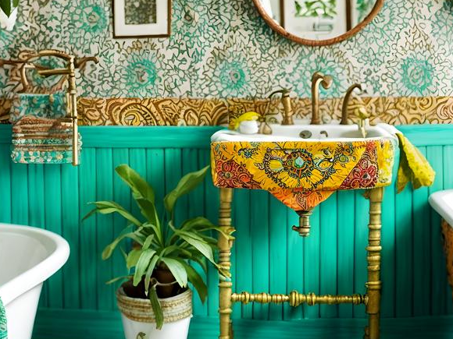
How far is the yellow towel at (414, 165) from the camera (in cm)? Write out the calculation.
Edges: (397, 129), (398, 192)
Physical size ≈ 26.5 cm
Size in pixels = √((398 − 397)² + (192 − 129)²) = 63 px
Focal length ≈ 740 px
Distance from the camera = focal length × physical size ÷ size in pixels = 740 × 26.5 ÷ 63 = 311.3 cm
